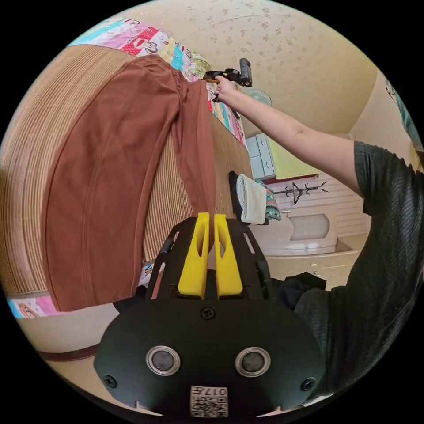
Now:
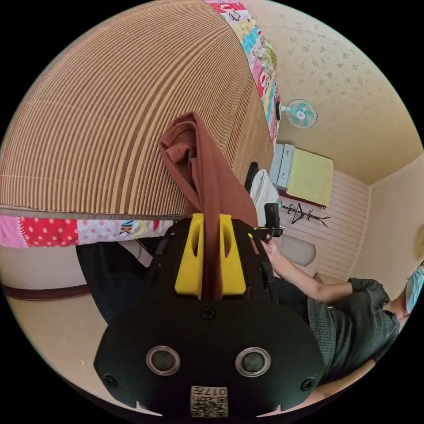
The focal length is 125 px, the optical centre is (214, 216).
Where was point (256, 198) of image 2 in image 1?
[245, 202]
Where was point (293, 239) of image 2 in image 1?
[302, 217]
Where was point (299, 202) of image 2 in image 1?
[293, 182]
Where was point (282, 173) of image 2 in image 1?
[264, 163]
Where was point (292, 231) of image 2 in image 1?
[298, 210]
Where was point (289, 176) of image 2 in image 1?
[273, 162]
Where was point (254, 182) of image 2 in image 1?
[238, 188]
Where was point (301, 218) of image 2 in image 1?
[301, 195]
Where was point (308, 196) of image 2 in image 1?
[298, 172]
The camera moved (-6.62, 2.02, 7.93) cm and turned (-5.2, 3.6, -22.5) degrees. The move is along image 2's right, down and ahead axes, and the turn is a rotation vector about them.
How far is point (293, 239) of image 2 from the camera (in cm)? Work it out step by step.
Match in image 1: (302, 217)
Lens distortion: too large to triangulate
Depth by eye ~ 229.1 cm
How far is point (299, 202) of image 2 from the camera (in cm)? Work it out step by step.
Match in image 1: (293, 182)
Lens distortion: too large to triangulate
Depth by eye ~ 216.9 cm
